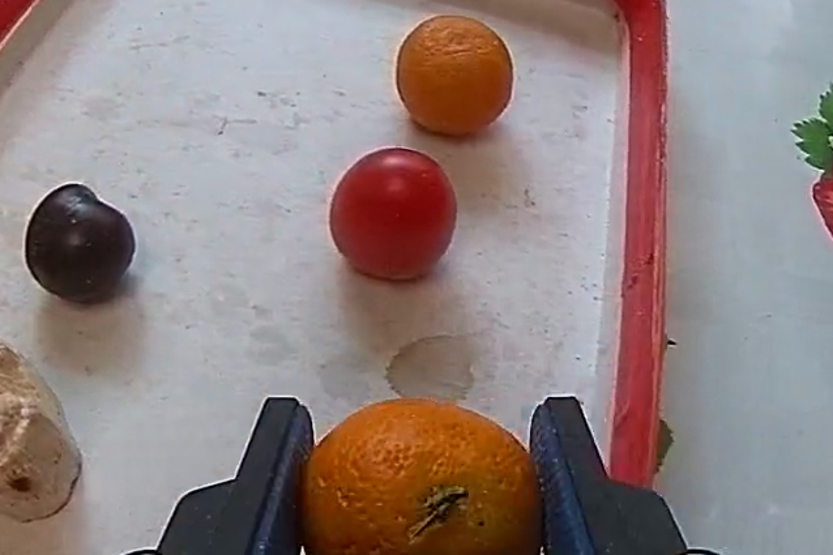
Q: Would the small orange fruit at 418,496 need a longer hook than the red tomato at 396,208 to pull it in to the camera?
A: no
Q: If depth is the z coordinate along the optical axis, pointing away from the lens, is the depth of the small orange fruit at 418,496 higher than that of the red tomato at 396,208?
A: no
